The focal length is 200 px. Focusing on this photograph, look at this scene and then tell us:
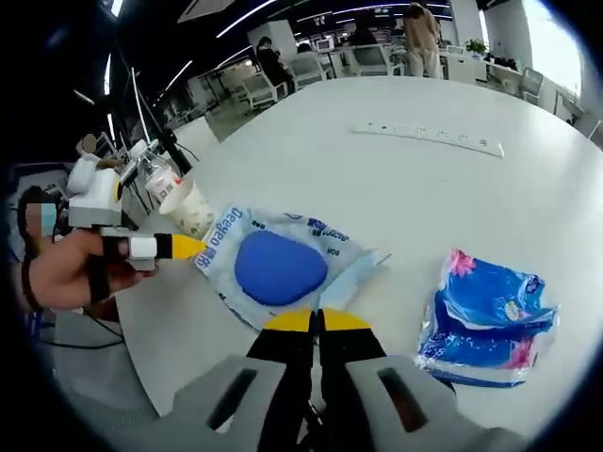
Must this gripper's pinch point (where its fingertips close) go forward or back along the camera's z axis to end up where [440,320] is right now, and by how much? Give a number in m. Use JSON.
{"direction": "back", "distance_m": 0.024}

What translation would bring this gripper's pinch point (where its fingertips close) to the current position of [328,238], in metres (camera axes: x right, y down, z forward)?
(0.006, -0.037, 0.068)

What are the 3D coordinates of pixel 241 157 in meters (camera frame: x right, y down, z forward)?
(-0.161, -0.144, 0.427)

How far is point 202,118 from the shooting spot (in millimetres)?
1562

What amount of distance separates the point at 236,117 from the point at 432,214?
4632mm

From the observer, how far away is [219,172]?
41.6 centimetres

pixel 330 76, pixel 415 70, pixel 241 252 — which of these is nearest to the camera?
pixel 241 252

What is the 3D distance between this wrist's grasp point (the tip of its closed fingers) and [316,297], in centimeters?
3.7

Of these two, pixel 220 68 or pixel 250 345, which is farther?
pixel 220 68

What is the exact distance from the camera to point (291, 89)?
103.24 inches

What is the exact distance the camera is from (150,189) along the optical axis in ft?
0.731

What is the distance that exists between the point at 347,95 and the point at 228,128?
3.588 meters

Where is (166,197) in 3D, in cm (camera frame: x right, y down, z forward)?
(-21.6, -3.4, 23.9)

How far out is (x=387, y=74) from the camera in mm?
1747

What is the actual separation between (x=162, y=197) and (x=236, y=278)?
0.576ft

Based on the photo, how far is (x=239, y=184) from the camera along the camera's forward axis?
1.129 feet

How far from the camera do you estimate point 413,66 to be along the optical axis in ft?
5.391

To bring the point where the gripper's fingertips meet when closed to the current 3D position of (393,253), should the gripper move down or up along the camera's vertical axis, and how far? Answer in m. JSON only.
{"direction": "up", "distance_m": 0.024}

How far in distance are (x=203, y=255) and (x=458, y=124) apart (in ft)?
1.630

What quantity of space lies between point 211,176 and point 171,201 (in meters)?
0.192

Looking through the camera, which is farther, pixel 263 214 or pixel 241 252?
pixel 263 214

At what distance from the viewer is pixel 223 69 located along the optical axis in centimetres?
358.7

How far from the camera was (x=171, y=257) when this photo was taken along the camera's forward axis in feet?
0.562

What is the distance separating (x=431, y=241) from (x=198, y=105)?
5.827 metres

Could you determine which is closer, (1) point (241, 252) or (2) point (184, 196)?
(1) point (241, 252)

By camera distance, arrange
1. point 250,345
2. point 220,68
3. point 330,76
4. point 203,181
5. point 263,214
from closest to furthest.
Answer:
point 250,345
point 263,214
point 203,181
point 330,76
point 220,68

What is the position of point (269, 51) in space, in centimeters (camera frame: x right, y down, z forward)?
(-66.5, -272.1, 230.3)
